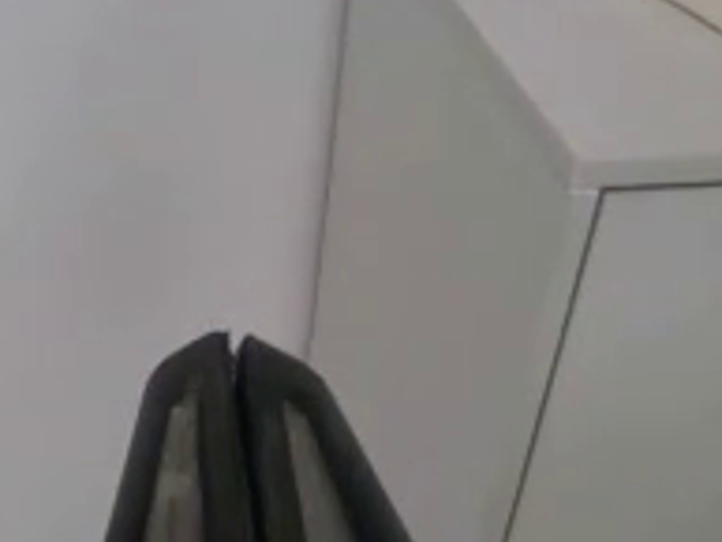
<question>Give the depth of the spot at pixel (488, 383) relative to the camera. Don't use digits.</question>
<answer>Forty-five centimetres</answer>
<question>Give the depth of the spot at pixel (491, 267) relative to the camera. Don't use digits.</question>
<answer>Forty-four centimetres</answer>
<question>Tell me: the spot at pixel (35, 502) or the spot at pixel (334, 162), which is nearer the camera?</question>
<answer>The spot at pixel (334, 162)</answer>
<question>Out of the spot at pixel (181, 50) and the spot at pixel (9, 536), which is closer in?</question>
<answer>The spot at pixel (181, 50)</answer>
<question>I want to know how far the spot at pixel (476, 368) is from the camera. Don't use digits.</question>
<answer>Forty-five centimetres</answer>
